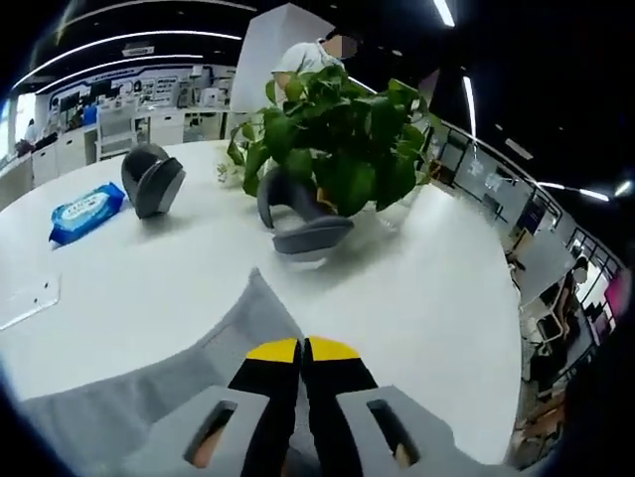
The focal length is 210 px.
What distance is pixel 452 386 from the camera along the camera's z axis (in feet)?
0.576

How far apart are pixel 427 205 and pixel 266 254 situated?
71.1 cm

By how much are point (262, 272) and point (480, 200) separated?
22.351 ft

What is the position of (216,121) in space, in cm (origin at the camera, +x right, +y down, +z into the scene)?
(-179.8, -211.0, 303.9)

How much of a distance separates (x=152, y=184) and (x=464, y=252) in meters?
0.728

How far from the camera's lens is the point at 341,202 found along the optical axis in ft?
0.939

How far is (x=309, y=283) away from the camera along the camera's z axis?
0.269 meters

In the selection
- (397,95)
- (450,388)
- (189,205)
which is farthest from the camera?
(189,205)

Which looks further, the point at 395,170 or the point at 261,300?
the point at 395,170

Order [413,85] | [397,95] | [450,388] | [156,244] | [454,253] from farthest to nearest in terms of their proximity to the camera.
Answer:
[413,85] → [454,253] → [397,95] → [156,244] → [450,388]

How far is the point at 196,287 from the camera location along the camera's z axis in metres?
0.210

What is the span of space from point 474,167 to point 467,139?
0.858 metres

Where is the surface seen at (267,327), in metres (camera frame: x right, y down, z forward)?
(-0.048, 0.086, 0.187)

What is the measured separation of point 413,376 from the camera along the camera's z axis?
18.6 cm

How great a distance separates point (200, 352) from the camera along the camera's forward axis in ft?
0.480

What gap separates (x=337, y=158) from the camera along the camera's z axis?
281 mm

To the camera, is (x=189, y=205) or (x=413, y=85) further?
(x=413, y=85)

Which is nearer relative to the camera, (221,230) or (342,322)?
(342,322)

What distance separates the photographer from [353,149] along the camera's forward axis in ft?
0.912

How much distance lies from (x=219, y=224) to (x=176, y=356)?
8.73 inches

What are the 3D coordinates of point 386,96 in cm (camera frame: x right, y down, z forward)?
(10.9, -22.2, 26.4)

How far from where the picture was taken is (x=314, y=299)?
0.249 m

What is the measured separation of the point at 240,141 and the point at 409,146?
1.079ft
